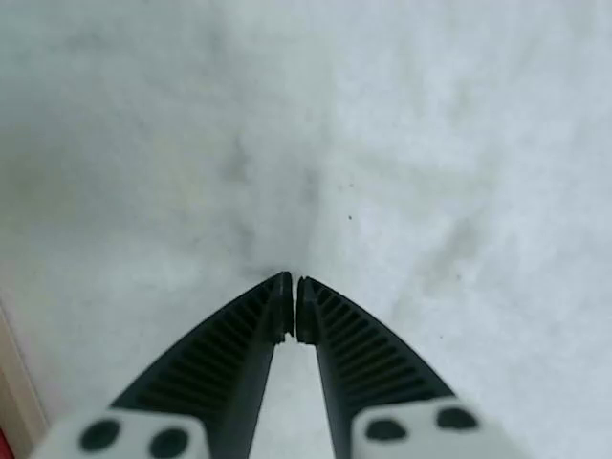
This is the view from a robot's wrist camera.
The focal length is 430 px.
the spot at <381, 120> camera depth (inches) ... 4.3
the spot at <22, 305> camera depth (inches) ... 5.3
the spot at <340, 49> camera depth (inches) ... 4.1
